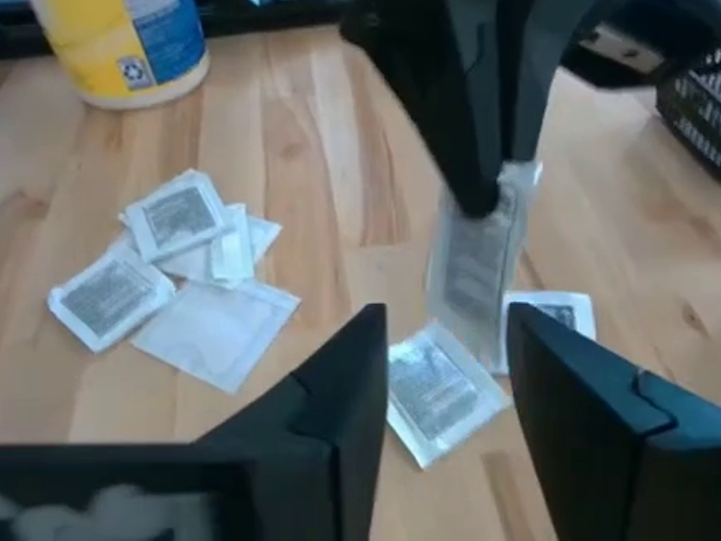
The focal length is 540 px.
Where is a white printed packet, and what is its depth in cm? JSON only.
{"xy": [446, 393], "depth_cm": 24.8}
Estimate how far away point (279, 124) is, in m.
0.392
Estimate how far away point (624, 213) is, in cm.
32.8
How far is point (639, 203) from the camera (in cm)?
33.3
